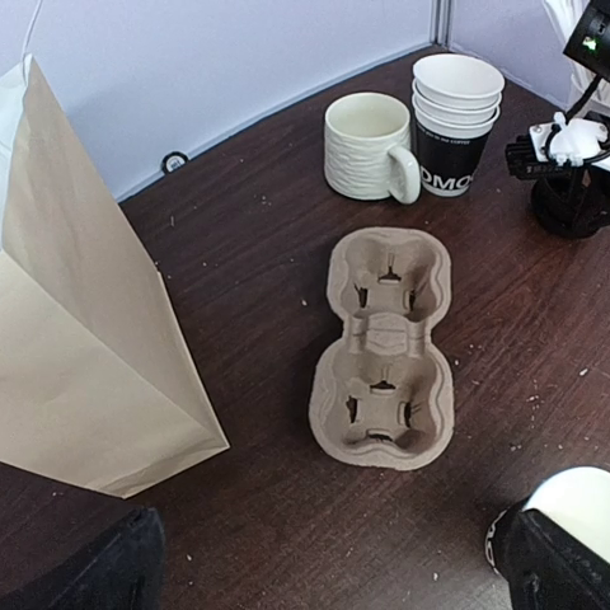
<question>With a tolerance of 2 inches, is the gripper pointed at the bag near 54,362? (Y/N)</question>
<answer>N.</answer>
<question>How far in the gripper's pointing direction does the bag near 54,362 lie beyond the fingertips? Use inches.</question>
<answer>Around 2.7 inches forward.</answer>
